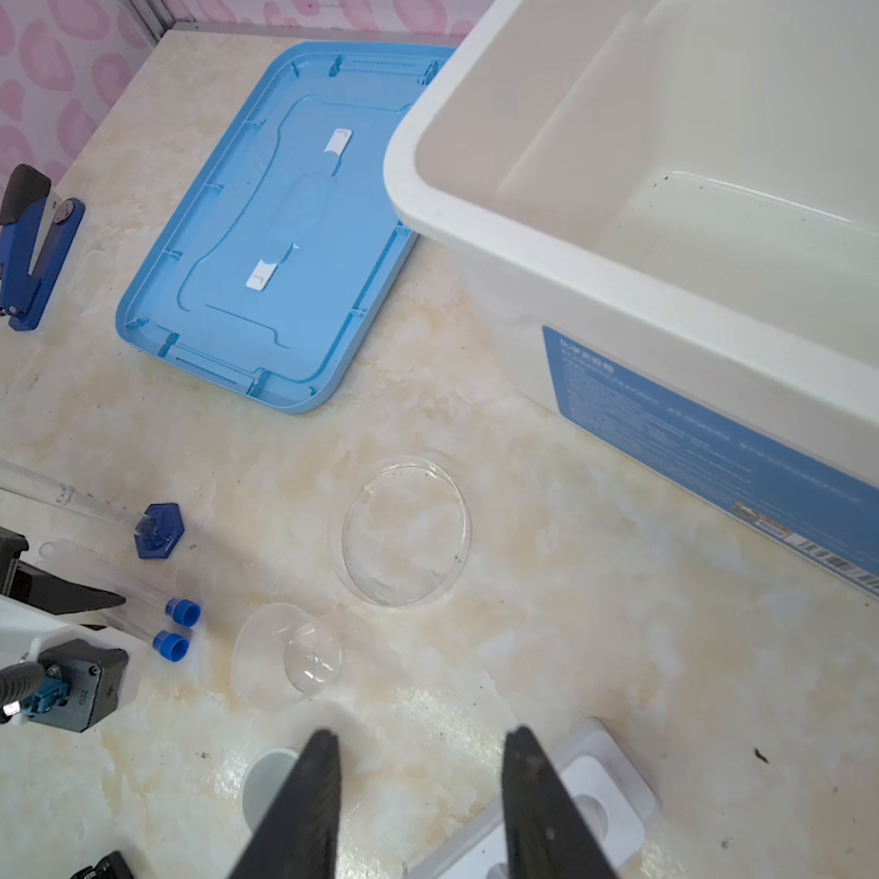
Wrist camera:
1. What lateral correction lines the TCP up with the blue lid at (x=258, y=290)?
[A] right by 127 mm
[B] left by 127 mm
B
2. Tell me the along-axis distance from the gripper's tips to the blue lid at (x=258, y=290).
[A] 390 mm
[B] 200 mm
A
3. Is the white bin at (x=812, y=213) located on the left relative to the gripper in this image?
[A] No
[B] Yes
A
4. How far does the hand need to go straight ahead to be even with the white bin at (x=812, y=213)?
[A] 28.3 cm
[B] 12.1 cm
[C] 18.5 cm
A
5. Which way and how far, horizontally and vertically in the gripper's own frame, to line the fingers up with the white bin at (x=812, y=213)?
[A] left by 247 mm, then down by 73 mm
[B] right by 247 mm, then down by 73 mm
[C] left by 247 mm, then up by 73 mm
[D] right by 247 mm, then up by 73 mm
D
